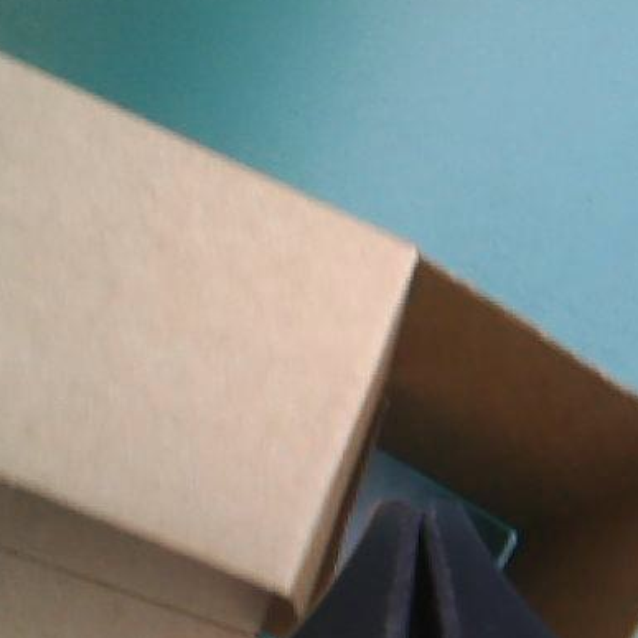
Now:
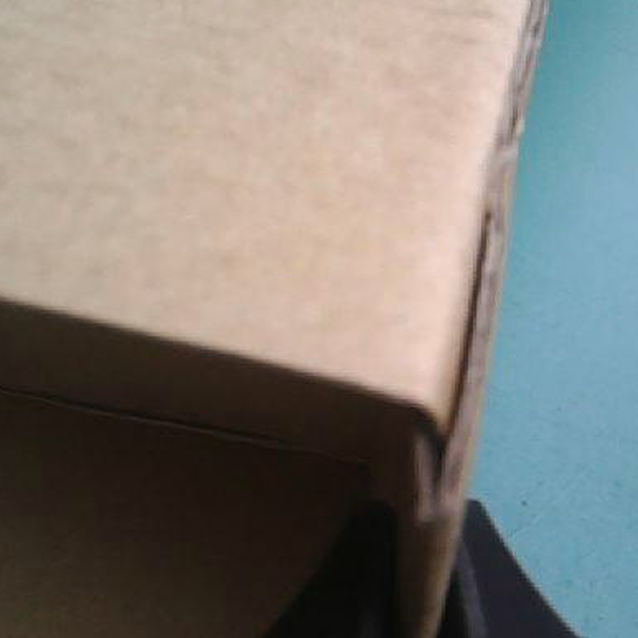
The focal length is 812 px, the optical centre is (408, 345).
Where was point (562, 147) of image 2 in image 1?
[450, 12]
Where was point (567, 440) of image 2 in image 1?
[452, 246]
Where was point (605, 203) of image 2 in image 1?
[481, 62]
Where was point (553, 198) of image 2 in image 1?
[443, 59]
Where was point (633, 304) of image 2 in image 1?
[498, 144]
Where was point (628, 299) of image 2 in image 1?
[494, 141]
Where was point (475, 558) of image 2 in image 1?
on the gripper
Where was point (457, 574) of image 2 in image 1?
on the gripper
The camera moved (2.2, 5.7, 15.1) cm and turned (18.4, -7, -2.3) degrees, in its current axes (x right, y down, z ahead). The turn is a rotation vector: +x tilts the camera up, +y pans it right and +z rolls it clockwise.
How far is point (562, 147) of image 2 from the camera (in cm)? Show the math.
In image 1: (450, 12)
Lens distortion: small
Without the rotation = (450, 12) rotated by (-18.4, 7, 2.3) degrees = (552, 291)
Disparity in y = 291 - 147 = 144 px
Pixels from centre = 291 - 345 = -54 px
Depth = (focal length * move down - pixels from centre * move ahead) / disparity = (812 * 5.7 - (-54) * 15.1) / 144 = (4628.4 - (-815.4)) / 144 = 5443.8 / 144 = 37.8 cm
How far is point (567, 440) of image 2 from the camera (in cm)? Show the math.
In image 1: (452, 246)
Lens distortion: small
Without the rotation = (452, 246) rotated by (-18.4, 7, 2.3) degrees = (553, 514)
Disparity in y = 514 - 440 = 74 px
Pixels from centre = 514 - 345 = 169 px
Depth = (focal length * move down - pixels from centre * move ahead) / disparity = (812 * 5.7 - 169 * 15.1) / 74 = (4628.4 - 2551.9) / 74 = 2076.5 / 74 = 28.1 cm
